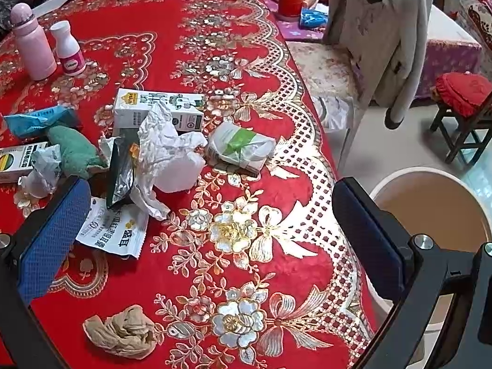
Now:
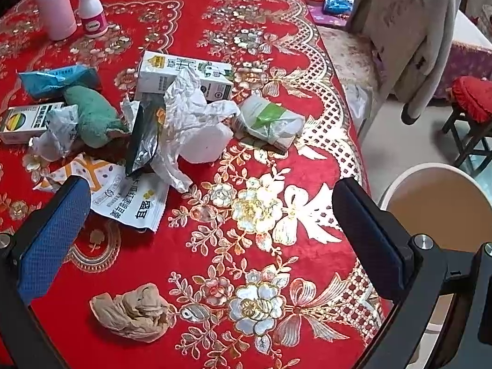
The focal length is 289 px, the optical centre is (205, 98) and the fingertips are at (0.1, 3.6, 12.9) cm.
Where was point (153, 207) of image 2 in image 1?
[135, 235]
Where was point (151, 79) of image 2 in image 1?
[125, 115]
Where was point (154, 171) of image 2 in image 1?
[133, 202]
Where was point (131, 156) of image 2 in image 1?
[110, 190]
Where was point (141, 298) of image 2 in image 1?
[127, 318]
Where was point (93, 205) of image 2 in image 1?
[79, 237]
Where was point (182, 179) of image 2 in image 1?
[160, 207]
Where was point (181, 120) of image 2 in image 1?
[153, 153]
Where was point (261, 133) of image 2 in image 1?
[233, 159]
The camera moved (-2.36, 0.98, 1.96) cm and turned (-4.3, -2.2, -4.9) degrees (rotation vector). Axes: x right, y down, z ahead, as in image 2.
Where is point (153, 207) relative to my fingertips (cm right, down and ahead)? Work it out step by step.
In image 1: (135, 235)
Lens distortion: too large to triangulate
Depth by eye ≈ 26.4 cm
Right of the camera ≈ -5.0 cm
Down from the camera ≈ 10.5 cm
Offset = (right, down, depth) - fingertips = (-5.0, 10.5, 26.4) - (0.1, 3.6, 12.9) = (-5.1, 6.9, 13.5) cm
Between the fingers? no
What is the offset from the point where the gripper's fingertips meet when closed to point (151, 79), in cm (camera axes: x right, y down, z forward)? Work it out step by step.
In image 1: (125, 115)
Lens distortion: too large to triangulate
Depth by eye ≈ 35.5 cm
Right of the camera ≈ -6.8 cm
Down from the camera ≈ -2.4 cm
Offset = (right, down, depth) - fingertips = (-6.8, -2.4, 35.5) - (0.1, 3.6, 12.9) = (-6.9, -6.0, 22.6) cm
Between the fingers? no
